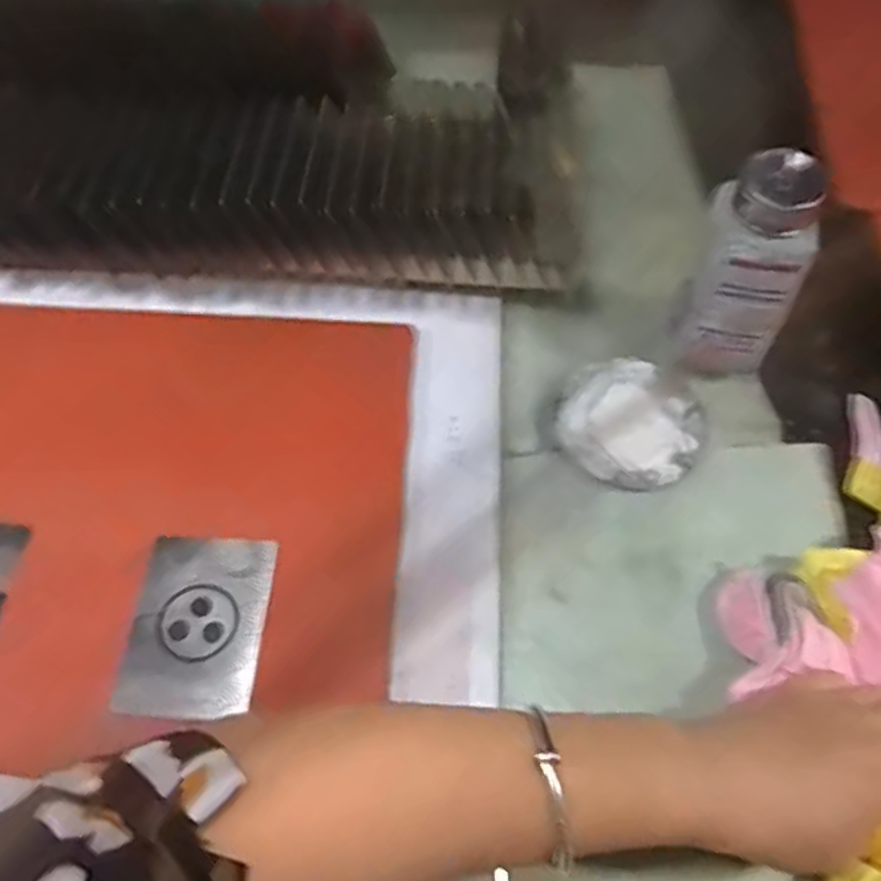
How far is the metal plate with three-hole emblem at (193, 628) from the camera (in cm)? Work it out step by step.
Edges: (215, 537), (181, 721)
Actual size ≈ 9.0 cm
Size in the image = √((215 - 181)² + (721 - 537)²) = 187 px
Focal length ≈ 790 px
Distance = focal length · actual size / size in the image = 790 · 9.0 / 187 = 38.0 cm
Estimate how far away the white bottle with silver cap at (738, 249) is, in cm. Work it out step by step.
Edges: (789, 148), (716, 377)
Actual size ≈ 13.0 cm
Size in the image = √((789 - 716)² + (377 - 148)²) = 240 px
Distance = focal length · actual size / size in the image = 790 · 13.0 / 240 = 42.8 cm
